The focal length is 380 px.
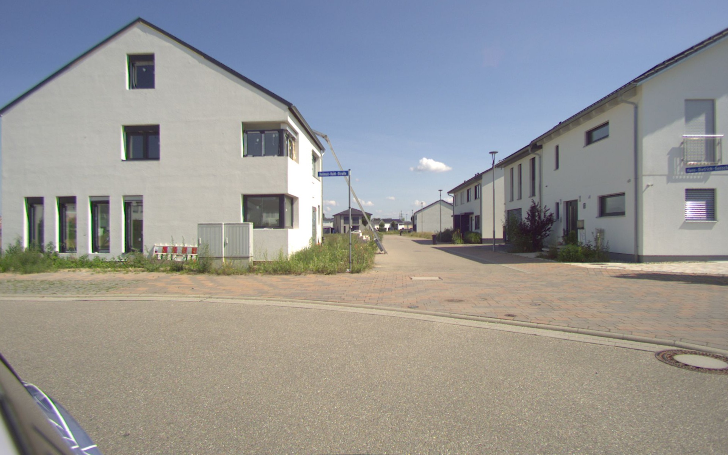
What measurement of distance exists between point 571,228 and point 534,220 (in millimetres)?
1751

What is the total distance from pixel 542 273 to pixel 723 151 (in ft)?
28.0

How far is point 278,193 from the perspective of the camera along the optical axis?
584 inches

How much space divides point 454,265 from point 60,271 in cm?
1281

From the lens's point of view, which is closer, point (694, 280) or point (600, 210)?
point (694, 280)

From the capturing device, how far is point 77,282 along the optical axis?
9691 millimetres

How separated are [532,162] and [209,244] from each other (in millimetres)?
19775

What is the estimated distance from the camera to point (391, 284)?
881cm

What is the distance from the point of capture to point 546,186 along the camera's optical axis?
20706mm

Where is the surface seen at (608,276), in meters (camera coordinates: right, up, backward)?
(6.54, -1.28, -9.88)

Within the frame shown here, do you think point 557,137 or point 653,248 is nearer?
point 653,248

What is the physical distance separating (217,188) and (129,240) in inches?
171

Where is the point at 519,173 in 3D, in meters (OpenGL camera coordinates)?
(10.71, 3.44, -25.18)

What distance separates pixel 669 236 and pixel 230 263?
14511 millimetres

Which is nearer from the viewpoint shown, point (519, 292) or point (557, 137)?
point (519, 292)

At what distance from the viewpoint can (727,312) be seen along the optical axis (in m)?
5.87

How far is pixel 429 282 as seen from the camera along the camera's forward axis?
9021mm

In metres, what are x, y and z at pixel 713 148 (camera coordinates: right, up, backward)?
(12.14, 2.58, -12.94)

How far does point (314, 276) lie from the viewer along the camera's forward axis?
10185 mm

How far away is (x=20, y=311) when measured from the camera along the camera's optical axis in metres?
6.61

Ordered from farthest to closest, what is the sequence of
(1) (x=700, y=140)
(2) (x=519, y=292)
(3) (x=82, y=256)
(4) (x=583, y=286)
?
(3) (x=82, y=256), (1) (x=700, y=140), (4) (x=583, y=286), (2) (x=519, y=292)

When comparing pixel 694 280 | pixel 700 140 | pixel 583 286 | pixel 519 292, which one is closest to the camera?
pixel 519 292

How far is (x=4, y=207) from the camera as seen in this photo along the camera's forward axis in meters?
15.6
